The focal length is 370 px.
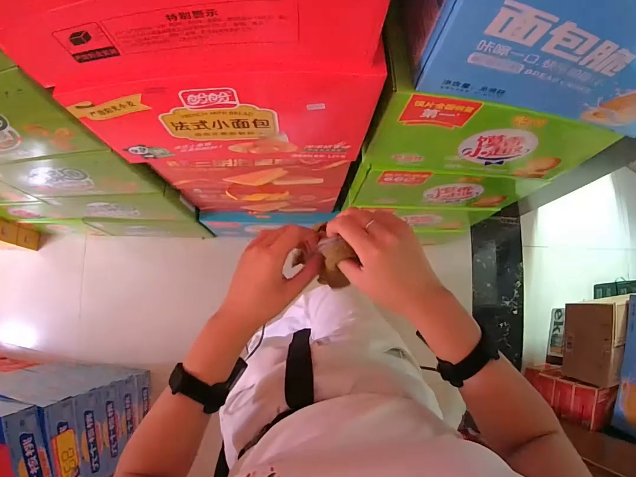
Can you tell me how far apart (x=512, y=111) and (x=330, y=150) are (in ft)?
0.907

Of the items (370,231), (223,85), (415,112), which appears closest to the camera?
(370,231)

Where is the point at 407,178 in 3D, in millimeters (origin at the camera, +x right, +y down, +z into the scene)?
(172, -114, 678)

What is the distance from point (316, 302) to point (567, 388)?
997 millimetres

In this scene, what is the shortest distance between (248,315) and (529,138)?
490mm

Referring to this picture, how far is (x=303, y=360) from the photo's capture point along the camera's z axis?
1.419ft

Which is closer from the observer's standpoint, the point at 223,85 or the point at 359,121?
the point at 223,85

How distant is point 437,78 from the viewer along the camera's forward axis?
37.1cm

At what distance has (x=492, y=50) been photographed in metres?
0.303

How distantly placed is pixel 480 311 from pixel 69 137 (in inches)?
56.60

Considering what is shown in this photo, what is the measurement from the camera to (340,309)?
0.719 meters

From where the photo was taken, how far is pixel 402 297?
1.076ft

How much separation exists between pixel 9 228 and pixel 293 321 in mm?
1134

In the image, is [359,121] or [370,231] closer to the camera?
[370,231]

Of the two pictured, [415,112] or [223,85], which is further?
[415,112]

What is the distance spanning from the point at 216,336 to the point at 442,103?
1.237ft

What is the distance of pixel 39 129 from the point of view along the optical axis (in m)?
0.431

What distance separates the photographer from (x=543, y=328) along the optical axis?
1.325 m

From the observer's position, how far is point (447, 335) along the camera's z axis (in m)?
0.324

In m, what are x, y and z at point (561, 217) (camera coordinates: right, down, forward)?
(1.155, -0.094, 1.435)

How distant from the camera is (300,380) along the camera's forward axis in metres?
0.389

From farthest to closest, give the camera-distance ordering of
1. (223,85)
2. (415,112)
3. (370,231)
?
1. (415,112)
2. (223,85)
3. (370,231)

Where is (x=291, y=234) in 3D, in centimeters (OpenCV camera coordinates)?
(-2.6, -0.4, 35.4)
